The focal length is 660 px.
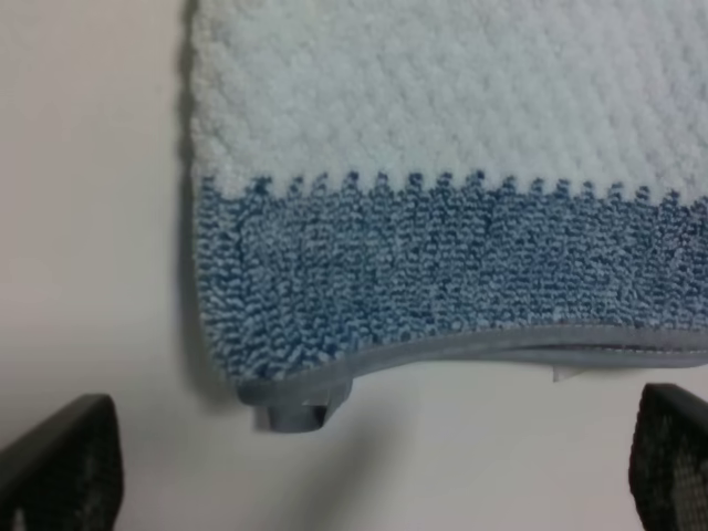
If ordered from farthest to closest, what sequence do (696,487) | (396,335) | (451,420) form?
1. (451,420)
2. (396,335)
3. (696,487)

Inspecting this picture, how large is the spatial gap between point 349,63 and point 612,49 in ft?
0.227

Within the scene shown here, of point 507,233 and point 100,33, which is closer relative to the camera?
point 100,33

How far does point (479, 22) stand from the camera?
0.153 m

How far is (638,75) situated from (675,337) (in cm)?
7.5

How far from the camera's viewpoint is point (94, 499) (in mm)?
109

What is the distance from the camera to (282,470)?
0.625 ft

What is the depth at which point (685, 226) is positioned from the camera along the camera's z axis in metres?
0.183

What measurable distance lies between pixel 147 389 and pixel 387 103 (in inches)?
3.59

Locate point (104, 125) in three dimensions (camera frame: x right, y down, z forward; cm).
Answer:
(-5.3, -3.1, 14.4)

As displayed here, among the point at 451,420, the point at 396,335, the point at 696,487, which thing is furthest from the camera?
the point at 451,420

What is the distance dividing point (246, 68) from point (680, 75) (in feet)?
0.366

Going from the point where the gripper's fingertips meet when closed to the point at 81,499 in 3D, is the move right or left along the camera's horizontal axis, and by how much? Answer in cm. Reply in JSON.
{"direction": "left", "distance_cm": 4.6}

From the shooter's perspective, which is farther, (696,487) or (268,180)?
(268,180)

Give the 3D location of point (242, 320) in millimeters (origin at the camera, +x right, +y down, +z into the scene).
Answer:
(-24, 11, 146)

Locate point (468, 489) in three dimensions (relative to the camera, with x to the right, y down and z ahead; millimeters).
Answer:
(39, 72, 221)

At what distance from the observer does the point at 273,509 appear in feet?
0.635

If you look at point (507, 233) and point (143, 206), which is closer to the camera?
point (143, 206)

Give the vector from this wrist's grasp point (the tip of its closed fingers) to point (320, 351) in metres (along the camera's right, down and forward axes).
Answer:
(-0.012, -0.012, 0.033)

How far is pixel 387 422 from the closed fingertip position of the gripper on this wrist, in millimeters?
81

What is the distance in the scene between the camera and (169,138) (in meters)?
0.150

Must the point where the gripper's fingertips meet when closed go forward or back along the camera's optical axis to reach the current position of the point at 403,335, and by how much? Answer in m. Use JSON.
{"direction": "forward", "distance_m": 0.048}

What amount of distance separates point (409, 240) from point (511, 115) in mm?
39

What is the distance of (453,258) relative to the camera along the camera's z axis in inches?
6.75

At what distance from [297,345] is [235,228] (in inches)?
1.18

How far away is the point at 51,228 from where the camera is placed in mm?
147

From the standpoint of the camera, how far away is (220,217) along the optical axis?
14.1 cm
